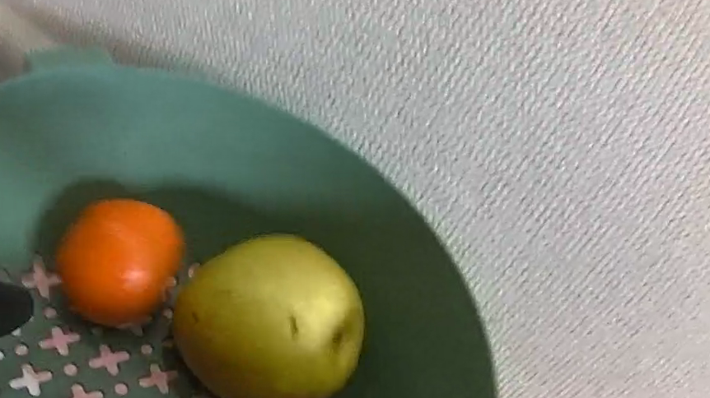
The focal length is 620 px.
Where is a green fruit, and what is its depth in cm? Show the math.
Location: (268, 318)
Edges: (199, 380), (345, 273)
Span in pixels = √((345 - 199)² + (380 - 273)²) = 181 px
Physical span ≈ 5.4 cm
Depth = focal length · physical span / span in pixels = 620 · 5.4 / 181 = 18.5 cm
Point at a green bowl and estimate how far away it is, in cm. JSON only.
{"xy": [71, 136], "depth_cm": 19.1}
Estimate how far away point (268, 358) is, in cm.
17.3
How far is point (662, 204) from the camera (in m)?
0.18
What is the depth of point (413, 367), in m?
0.18
